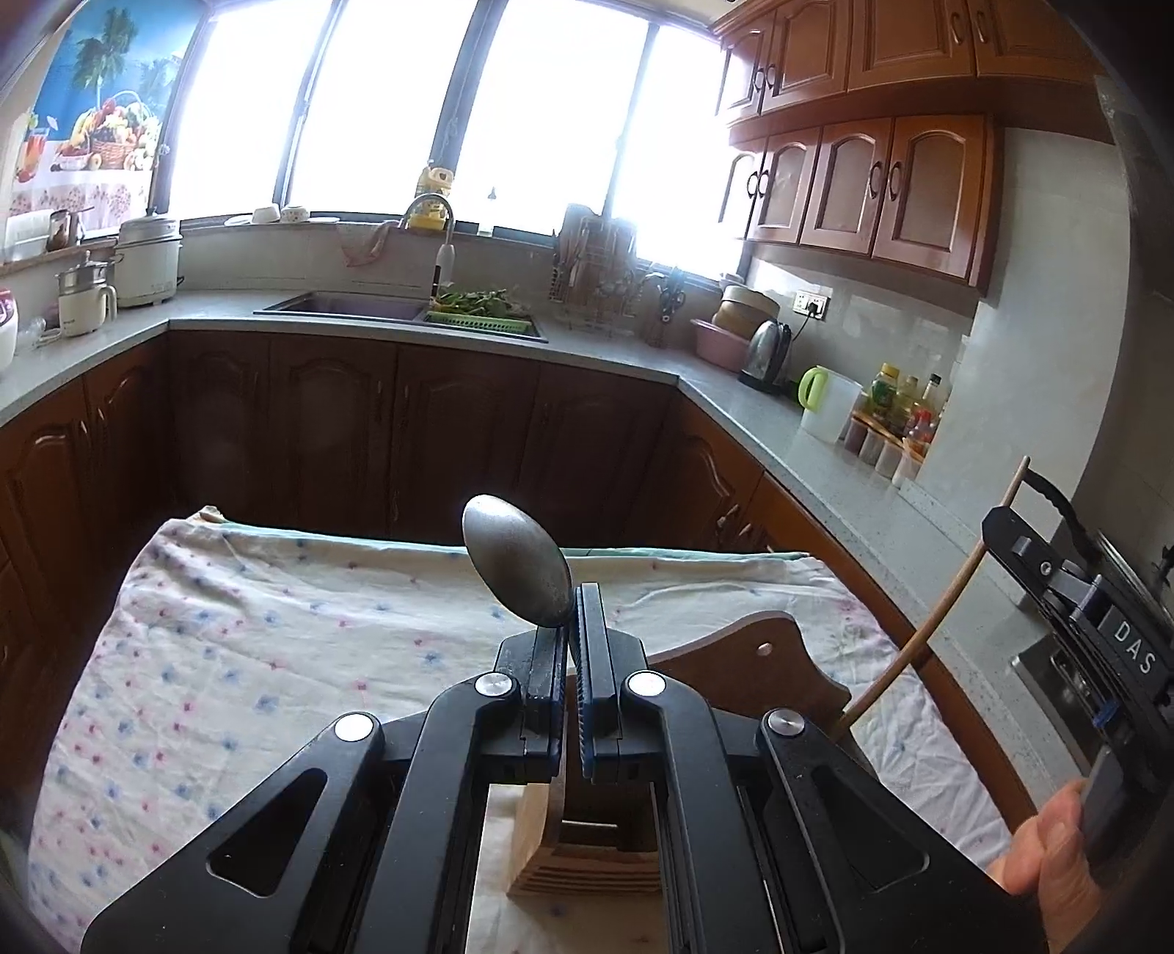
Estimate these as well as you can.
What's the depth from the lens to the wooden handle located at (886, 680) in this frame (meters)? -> 0.139m
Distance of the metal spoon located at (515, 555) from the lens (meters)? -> 0.100m
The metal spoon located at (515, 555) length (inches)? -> 1.5in
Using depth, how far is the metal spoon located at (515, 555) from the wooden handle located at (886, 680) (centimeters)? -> 16.4cm
